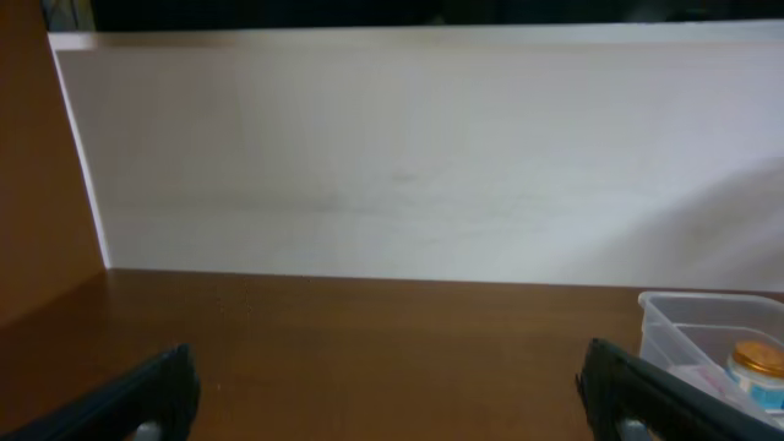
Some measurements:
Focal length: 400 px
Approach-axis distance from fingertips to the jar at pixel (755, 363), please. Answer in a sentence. The gripper's remaining advance to be level with the jar at pixel (755, 363) is 17.8 centimeters.
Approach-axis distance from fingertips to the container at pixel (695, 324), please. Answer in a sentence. The gripper's remaining advance to be level with the container at pixel (695, 324) is 24.5 centimeters.
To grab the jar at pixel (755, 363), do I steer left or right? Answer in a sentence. In this image, the jar at pixel (755, 363) sits on the gripper's right.
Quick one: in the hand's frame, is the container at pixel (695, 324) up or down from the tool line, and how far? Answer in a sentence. The gripper's vertical error to the container at pixel (695, 324), expressed in its own frame, is 19.9 centimeters down.
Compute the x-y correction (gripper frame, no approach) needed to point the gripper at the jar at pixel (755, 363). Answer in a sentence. The sideways and vertical offset from the gripper's axis to the jar at pixel (755, 363) is 30.8 centimeters right and 18.4 centimeters down.
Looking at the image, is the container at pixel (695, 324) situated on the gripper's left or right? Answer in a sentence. To reach the container at pixel (695, 324), the hand has to go right.
